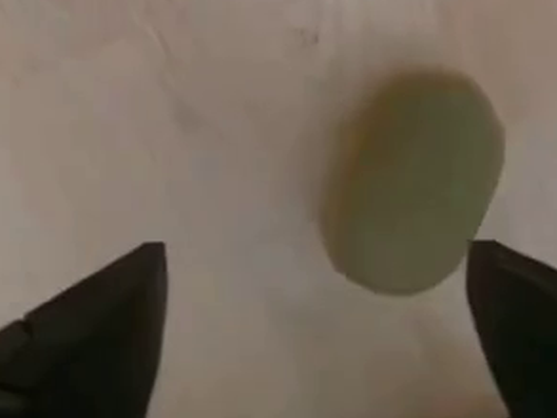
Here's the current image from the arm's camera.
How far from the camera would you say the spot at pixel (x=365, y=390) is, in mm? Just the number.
234
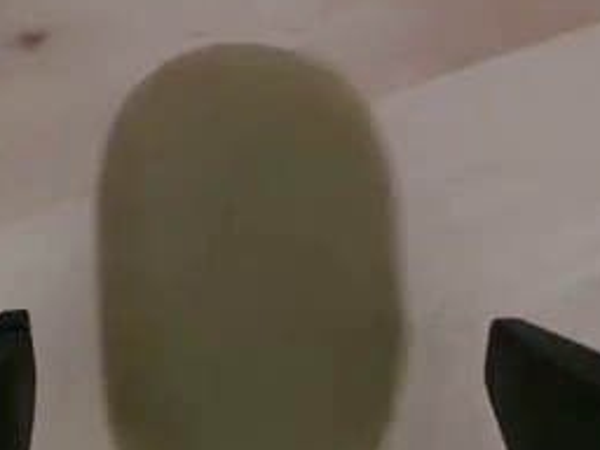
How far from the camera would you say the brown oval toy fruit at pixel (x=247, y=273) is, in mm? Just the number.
146
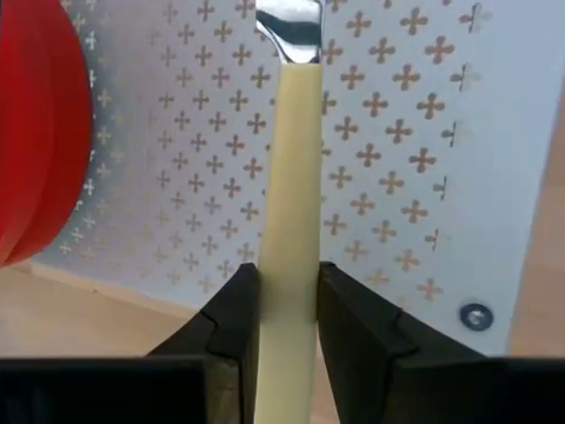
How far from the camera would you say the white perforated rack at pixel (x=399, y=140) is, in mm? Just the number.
122
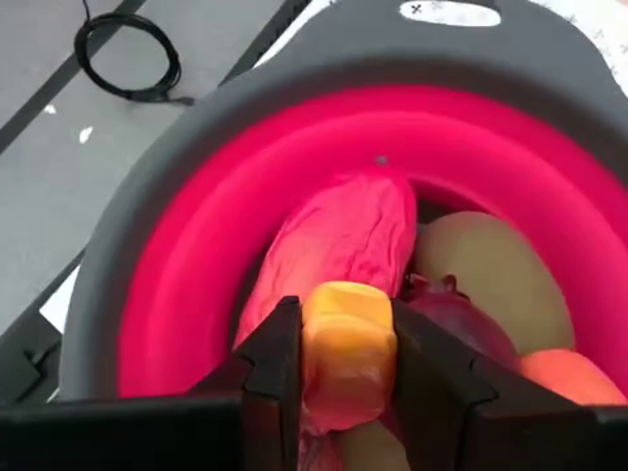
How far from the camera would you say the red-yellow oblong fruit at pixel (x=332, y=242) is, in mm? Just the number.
152
